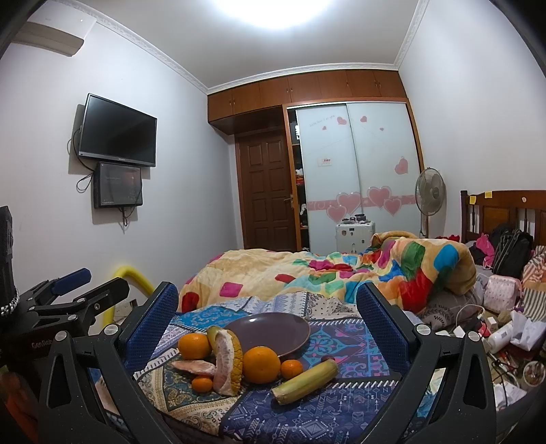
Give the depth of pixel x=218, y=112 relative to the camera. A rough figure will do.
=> Somewhere near 2.44 m.
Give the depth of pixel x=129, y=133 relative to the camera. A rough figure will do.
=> Somewhere near 1.19 m.
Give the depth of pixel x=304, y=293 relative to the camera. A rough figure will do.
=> Somewhere near 0.67 m.
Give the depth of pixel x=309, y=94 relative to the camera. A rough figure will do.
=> Somewhere near 2.11 m.
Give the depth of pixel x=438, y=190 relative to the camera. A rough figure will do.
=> Somewhere near 1.40 m.
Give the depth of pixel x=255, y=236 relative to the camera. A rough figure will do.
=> Somewhere near 3.13 m.
